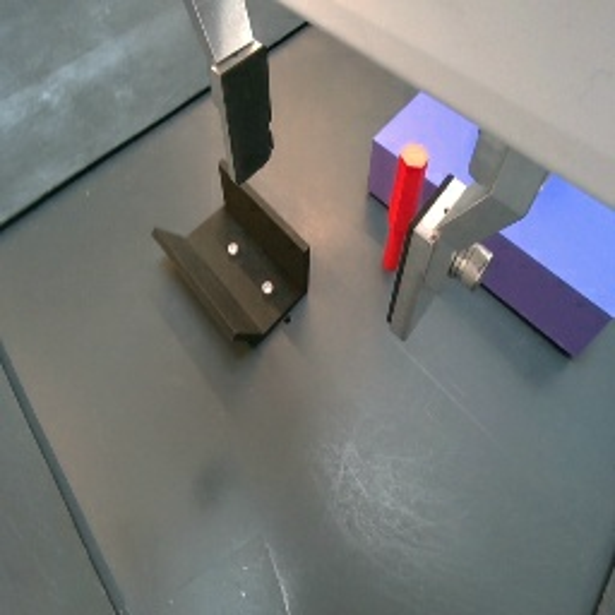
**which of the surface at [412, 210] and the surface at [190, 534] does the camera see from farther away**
the surface at [412, 210]

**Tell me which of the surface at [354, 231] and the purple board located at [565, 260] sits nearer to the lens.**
the purple board located at [565, 260]

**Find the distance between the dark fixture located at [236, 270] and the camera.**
roughly 35.9 centimeters

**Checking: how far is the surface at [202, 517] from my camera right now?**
roughly 27.1 centimeters

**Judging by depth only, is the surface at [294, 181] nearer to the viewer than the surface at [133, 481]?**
no

